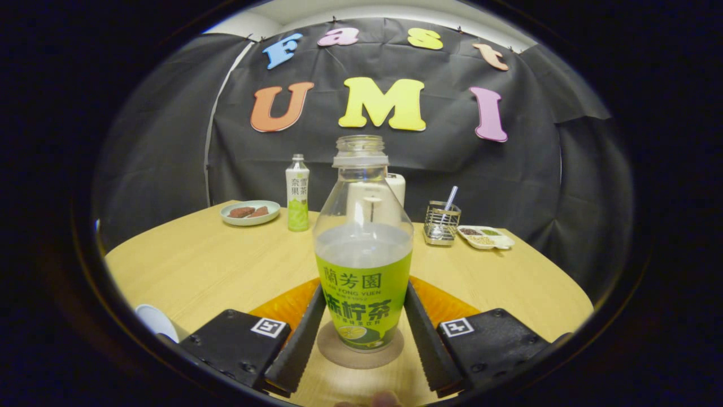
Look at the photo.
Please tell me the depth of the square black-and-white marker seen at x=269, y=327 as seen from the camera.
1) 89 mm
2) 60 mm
2
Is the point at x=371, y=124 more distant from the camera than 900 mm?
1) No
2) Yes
1
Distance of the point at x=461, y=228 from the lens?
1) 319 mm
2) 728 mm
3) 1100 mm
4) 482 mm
4
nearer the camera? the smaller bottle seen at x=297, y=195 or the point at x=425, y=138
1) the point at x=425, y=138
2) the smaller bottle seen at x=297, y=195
2
